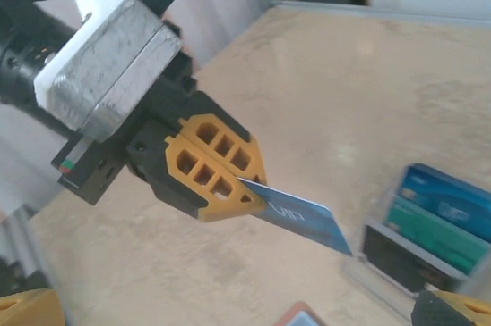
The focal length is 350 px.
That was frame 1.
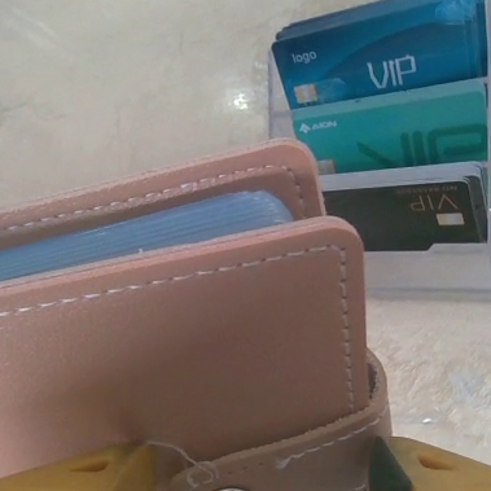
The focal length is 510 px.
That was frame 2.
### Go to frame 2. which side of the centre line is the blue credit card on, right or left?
Right.

